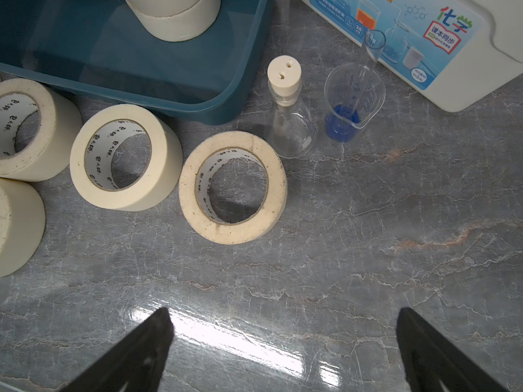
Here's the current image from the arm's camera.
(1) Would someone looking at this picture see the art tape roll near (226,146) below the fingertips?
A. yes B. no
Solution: B
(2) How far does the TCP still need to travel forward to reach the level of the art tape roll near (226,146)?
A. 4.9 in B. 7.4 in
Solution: B
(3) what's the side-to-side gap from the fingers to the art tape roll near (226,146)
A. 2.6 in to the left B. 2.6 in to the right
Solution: A
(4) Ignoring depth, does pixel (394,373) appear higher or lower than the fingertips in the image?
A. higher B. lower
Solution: B
